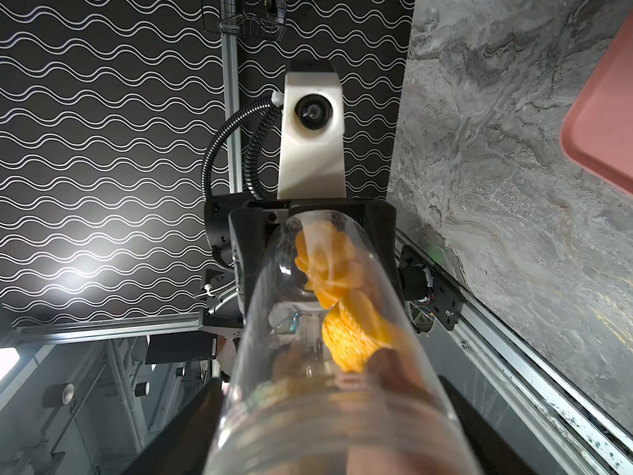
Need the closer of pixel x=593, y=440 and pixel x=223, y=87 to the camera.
pixel x=593, y=440
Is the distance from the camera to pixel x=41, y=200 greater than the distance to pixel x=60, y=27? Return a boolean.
true
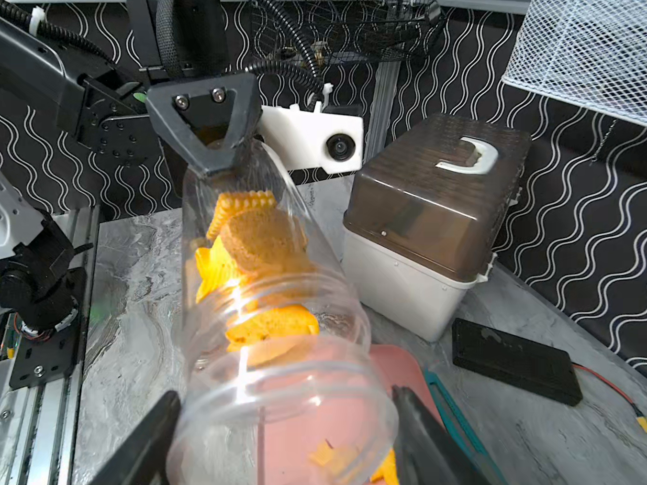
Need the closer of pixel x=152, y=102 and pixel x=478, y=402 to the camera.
pixel x=152, y=102
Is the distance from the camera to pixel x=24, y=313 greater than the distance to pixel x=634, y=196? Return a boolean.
false
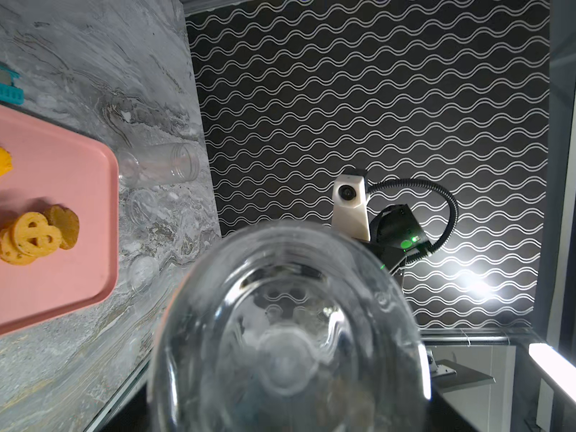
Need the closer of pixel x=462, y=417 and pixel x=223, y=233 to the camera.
pixel x=462, y=417
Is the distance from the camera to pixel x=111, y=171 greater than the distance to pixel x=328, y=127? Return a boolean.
false
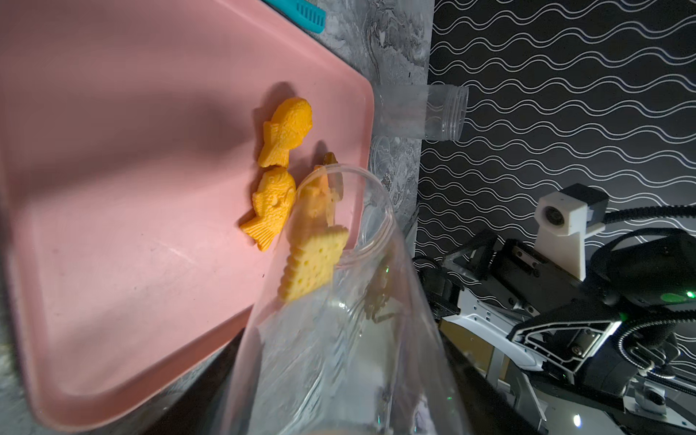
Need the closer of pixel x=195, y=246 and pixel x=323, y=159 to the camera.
pixel x=195, y=246
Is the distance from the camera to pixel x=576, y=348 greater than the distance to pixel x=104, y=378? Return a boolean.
true
